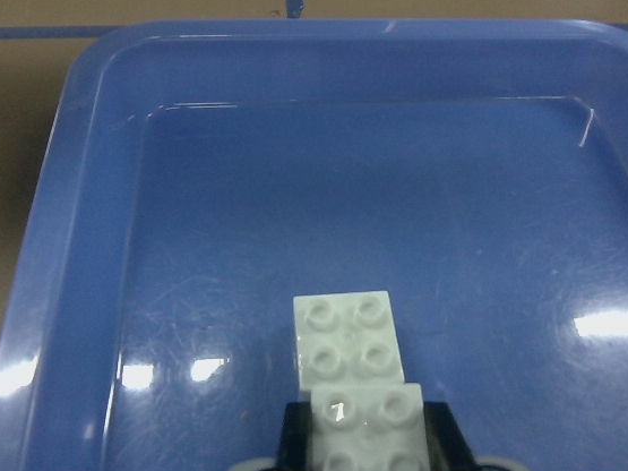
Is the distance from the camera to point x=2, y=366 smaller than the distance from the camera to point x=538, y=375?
Yes.
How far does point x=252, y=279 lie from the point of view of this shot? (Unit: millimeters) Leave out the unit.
201
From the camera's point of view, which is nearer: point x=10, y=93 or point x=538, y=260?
point x=538, y=260
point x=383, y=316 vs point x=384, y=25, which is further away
point x=384, y=25
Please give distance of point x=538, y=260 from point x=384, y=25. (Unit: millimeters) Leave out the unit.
126
